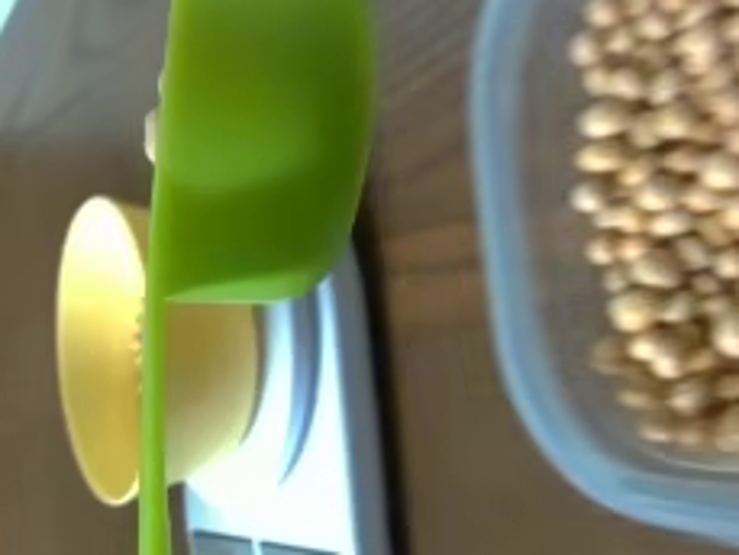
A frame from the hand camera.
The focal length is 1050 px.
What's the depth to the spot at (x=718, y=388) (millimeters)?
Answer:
192 mm
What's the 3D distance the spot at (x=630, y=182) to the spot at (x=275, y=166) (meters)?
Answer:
0.105 m
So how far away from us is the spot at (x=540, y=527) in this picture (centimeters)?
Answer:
31.5 cm
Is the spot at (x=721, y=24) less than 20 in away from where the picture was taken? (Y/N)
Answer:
Y
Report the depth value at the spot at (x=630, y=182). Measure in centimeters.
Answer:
20.7 cm
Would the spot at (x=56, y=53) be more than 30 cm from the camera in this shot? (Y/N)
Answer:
Y
